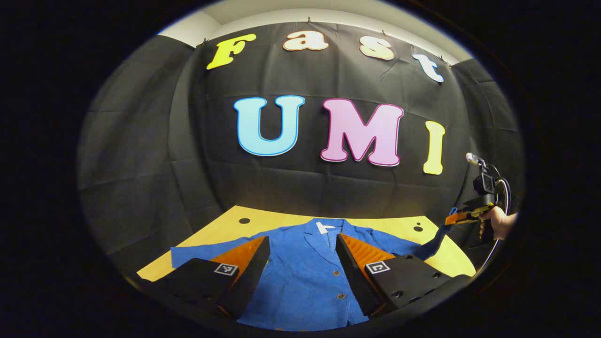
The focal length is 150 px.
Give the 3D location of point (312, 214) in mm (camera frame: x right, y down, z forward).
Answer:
(65, 261, 767)

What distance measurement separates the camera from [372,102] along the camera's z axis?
56.4 cm

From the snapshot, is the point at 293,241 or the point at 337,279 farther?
the point at 293,241

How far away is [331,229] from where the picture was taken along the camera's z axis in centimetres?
62.2

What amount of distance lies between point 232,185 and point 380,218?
33.66 inches

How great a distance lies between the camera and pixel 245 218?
0.703 metres

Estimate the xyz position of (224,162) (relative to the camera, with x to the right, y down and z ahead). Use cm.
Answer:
(-40.3, -5.7, 72.2)

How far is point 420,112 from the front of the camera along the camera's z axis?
1.749 ft

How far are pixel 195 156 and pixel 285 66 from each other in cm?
73.6

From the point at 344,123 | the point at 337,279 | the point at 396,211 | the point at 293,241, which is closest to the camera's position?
the point at 337,279

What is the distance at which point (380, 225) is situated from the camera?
0.629 metres

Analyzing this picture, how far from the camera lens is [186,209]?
0.743 meters

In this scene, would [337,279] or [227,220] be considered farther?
[227,220]

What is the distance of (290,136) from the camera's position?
2.124 feet

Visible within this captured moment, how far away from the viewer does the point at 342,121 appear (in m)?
0.602

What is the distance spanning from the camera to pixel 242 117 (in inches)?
24.83

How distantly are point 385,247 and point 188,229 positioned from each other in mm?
1124

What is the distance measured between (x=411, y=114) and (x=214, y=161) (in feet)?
3.524

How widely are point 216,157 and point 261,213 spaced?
16.72 inches

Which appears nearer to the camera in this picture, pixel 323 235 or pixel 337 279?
pixel 337 279

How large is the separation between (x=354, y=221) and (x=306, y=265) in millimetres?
402

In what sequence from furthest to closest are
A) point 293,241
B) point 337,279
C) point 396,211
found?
point 396,211 → point 293,241 → point 337,279

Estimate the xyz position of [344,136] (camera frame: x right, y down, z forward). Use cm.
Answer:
(19.7, -17.7, 62.4)
